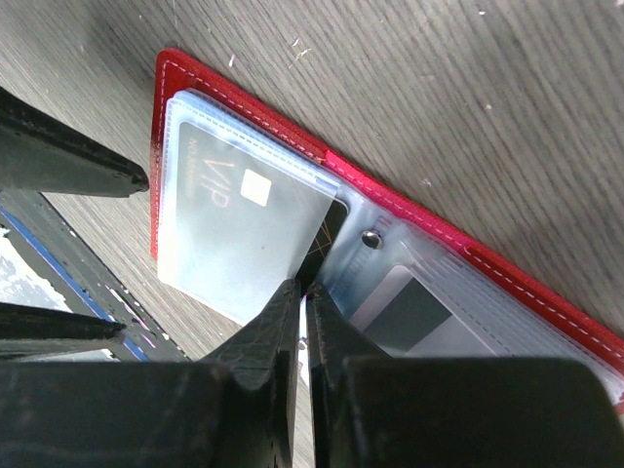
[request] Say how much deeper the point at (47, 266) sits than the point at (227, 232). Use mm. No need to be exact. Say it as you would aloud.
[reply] One hundred forty-eight millimetres
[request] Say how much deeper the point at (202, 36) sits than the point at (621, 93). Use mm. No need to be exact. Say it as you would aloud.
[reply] Forty millimetres
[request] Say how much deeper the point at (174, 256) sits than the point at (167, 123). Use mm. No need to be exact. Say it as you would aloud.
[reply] Forty-one millimetres
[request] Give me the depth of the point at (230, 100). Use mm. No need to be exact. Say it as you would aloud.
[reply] One hundred eighteen millimetres
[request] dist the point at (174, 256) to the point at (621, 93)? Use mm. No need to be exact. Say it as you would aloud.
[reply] One hundred forty-three millimetres
